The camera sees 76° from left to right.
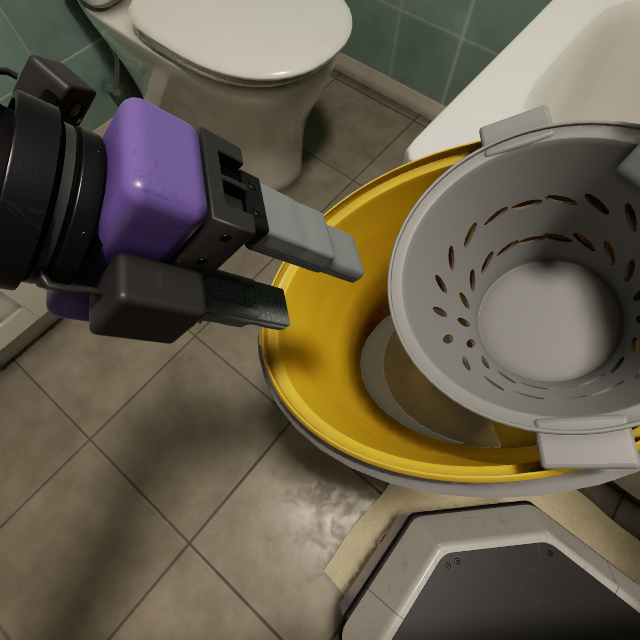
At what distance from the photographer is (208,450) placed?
3.037 ft

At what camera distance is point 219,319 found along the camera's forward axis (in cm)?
24.0

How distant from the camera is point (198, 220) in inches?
5.83

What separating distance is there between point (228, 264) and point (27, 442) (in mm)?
629

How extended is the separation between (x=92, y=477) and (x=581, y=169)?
102.6 centimetres

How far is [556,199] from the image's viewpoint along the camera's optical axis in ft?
1.257

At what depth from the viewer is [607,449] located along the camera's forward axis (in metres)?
0.234

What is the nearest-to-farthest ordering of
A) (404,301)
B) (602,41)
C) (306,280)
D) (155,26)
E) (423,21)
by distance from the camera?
(404,301) < (306,280) < (602,41) < (155,26) < (423,21)

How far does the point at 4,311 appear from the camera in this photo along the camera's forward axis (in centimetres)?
87.4

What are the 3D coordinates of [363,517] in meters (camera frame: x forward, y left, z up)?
(0.859, -0.091, -0.414)

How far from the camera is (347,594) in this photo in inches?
29.58

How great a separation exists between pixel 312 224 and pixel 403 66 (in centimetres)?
132.4

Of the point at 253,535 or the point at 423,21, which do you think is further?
the point at 423,21

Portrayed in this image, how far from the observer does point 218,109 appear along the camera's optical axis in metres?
0.916

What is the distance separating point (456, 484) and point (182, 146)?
288mm

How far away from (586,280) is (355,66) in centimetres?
130.9

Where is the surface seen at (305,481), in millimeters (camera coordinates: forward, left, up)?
(899, 32, -354)

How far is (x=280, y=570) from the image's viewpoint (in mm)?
830

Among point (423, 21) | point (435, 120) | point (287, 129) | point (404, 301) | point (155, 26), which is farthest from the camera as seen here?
point (423, 21)

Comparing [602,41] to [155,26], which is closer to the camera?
[602,41]

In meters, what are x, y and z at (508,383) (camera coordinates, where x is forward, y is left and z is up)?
(0.343, -0.158, -0.053)

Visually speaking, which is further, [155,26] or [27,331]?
[27,331]

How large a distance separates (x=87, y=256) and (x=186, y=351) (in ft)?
3.006
